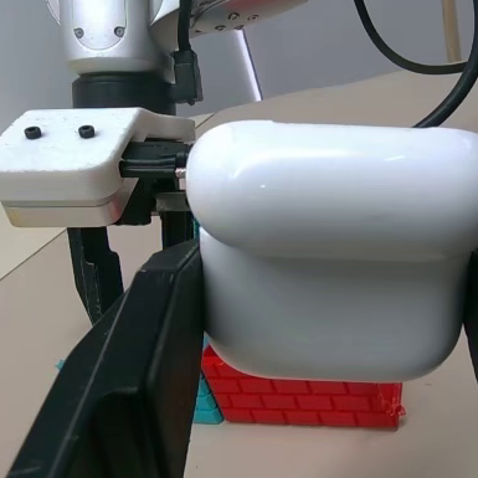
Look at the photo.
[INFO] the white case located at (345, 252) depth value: 7.8 centimeters.
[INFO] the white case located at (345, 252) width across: 4.7 centimeters.
